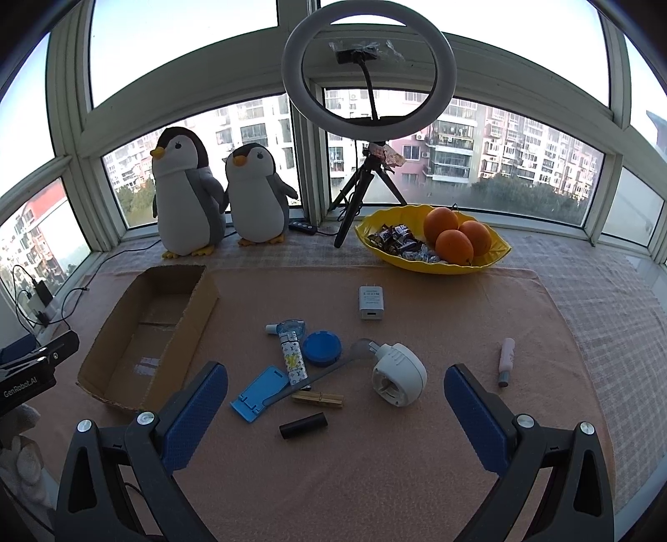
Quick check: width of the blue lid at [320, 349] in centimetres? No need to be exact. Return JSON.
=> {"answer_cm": 5}
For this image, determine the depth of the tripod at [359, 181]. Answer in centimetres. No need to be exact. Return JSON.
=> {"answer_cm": 45}
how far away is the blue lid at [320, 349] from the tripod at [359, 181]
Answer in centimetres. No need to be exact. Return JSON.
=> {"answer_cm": 32}
